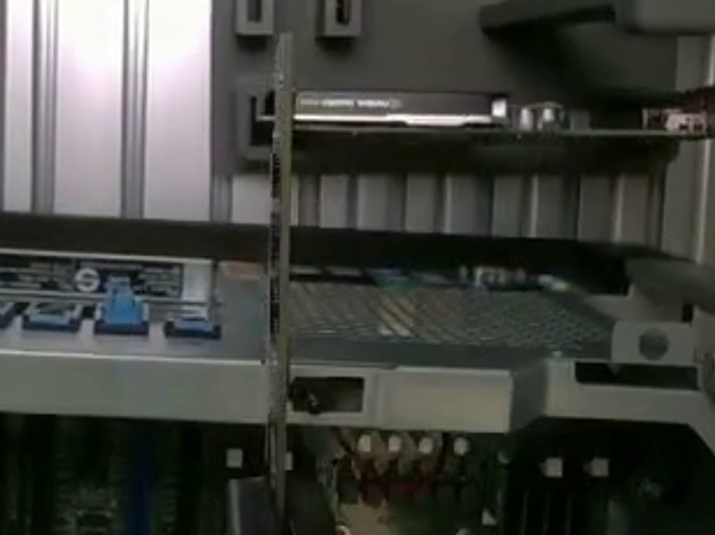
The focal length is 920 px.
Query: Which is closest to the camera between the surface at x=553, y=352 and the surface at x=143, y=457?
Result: surface at x=553, y=352
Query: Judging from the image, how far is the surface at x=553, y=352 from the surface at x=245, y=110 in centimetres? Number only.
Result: 15.8
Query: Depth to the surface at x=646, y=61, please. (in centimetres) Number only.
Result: 42.6
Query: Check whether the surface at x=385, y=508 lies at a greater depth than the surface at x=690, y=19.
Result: Yes
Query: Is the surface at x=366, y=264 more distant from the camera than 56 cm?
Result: No
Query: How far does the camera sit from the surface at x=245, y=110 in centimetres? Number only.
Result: 36.7
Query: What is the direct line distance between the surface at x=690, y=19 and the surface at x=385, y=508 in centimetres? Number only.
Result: 24.5
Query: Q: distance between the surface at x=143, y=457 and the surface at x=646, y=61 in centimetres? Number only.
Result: 28.2
